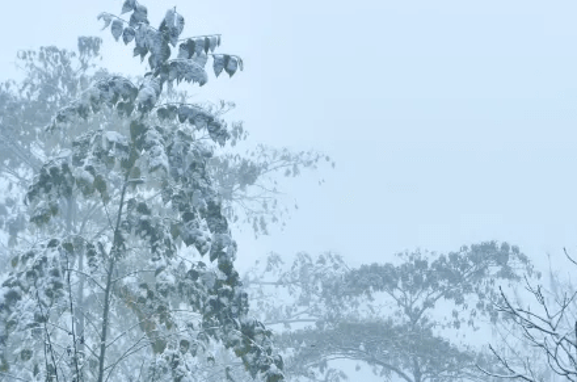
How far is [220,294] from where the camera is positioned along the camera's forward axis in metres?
5.55

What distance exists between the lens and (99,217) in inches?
520

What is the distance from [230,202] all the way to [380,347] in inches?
155

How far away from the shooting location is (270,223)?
16224mm

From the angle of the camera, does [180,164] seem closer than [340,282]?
Yes

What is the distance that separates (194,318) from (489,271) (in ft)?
28.3

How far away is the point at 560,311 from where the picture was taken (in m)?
2.52

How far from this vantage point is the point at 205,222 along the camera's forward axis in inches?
217

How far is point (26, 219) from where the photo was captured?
1429cm

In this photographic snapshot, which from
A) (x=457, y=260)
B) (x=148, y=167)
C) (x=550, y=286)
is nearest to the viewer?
(x=148, y=167)

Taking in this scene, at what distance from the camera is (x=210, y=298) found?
5.63m

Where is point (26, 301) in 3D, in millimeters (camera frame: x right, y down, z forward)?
(-1775, 752, 5612)

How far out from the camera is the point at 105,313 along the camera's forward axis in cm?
495

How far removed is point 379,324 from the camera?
15.1 meters

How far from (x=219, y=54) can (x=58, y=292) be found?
1798 mm

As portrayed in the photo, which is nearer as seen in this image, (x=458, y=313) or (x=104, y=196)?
(x=104, y=196)

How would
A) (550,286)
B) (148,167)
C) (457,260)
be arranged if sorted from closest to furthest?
(148,167), (457,260), (550,286)

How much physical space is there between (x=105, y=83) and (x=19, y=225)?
919 centimetres

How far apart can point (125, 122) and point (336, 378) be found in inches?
260

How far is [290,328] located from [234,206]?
3.91 metres

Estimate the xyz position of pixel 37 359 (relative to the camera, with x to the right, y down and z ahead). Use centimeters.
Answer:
(-179, 120, 588)

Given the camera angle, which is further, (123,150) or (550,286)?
(550,286)

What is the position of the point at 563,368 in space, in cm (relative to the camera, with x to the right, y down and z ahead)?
(82, 53, 237)
